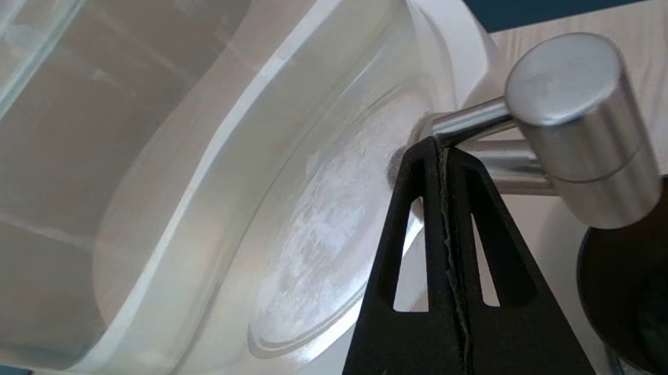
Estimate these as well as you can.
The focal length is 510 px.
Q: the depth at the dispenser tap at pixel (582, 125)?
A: Around 93 millimetres
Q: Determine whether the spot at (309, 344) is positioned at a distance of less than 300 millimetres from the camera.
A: Yes
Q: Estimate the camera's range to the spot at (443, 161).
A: Around 115 millimetres
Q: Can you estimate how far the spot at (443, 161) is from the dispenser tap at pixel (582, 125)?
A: Around 32 millimetres
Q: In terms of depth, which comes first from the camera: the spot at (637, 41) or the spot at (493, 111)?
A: The spot at (493, 111)
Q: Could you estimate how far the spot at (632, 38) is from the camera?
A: Around 385 millimetres
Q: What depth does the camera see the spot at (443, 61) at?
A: Around 175 millimetres
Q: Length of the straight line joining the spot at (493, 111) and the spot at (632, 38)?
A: Around 356 millimetres
